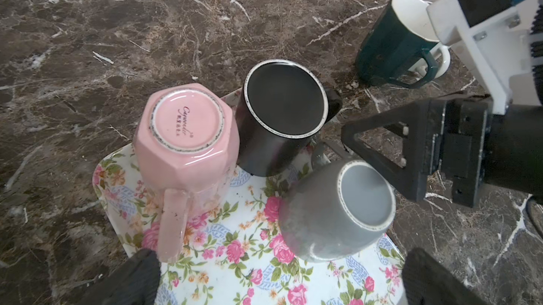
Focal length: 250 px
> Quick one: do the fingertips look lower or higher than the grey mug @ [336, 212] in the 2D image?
lower
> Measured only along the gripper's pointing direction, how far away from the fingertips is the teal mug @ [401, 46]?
roughly 27.4cm
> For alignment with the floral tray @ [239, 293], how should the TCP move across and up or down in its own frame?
3.5cm left, 14.6cm down
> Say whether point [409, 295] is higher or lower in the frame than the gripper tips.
lower
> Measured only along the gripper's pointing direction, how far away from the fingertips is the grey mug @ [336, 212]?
roughly 8.1cm
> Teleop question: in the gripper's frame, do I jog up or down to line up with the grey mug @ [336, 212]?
down
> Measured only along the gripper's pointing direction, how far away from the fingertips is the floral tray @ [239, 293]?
roughly 7.8cm
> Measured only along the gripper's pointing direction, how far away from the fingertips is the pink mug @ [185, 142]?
roughly 8.0cm
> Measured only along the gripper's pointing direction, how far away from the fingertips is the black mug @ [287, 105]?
roughly 14.1cm
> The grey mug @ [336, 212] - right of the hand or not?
yes
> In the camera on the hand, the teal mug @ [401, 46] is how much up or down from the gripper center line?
2.3cm up
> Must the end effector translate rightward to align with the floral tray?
no
